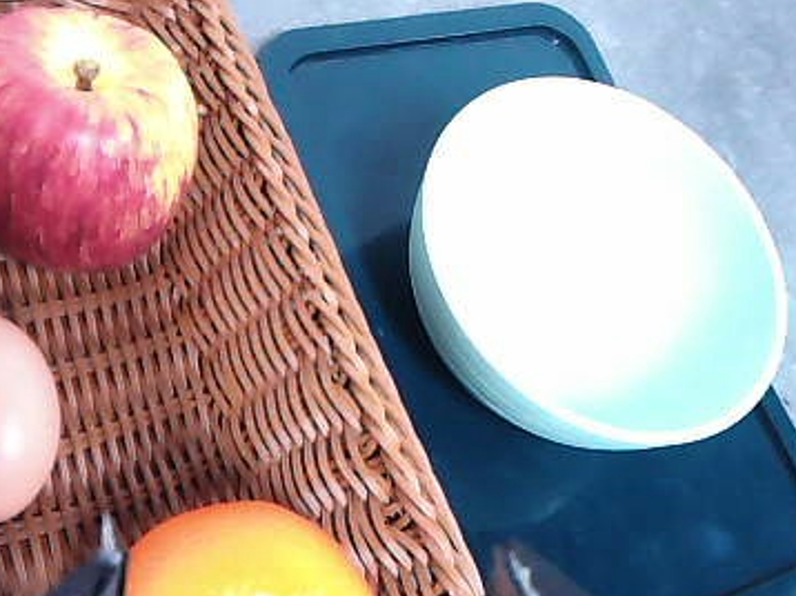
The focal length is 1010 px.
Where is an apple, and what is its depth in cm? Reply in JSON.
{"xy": [76, 107], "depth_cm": 27.2}
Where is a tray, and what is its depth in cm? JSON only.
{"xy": [703, 537], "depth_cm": 37.7}
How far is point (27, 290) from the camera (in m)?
0.324
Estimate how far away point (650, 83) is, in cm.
47.1
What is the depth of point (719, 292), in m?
0.377
